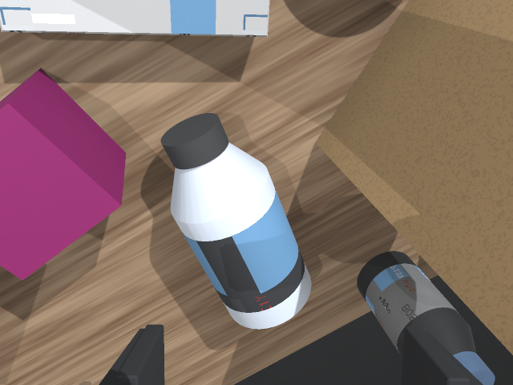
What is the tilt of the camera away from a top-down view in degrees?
32°
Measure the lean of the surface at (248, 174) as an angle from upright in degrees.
33°
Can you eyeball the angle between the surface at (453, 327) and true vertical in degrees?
26°
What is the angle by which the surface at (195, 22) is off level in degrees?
0°
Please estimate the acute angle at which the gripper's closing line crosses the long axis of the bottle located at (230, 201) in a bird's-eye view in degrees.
69°
